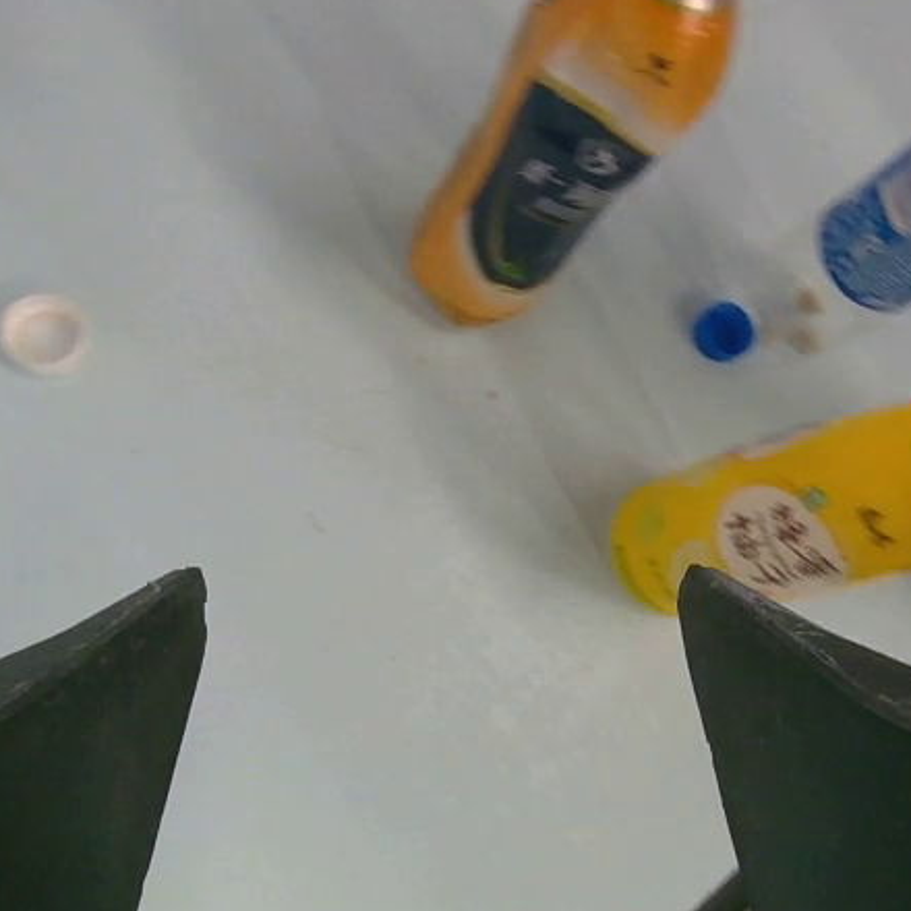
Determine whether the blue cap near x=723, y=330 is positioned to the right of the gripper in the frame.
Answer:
Yes.
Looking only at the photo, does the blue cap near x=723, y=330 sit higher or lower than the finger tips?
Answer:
Higher.
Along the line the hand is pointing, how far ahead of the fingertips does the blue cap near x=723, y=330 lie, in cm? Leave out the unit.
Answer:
25.9
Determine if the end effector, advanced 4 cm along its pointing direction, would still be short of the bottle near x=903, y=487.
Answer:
Yes.
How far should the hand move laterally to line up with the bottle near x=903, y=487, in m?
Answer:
0.135 to the right
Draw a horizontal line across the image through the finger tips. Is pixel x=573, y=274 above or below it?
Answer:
Above.
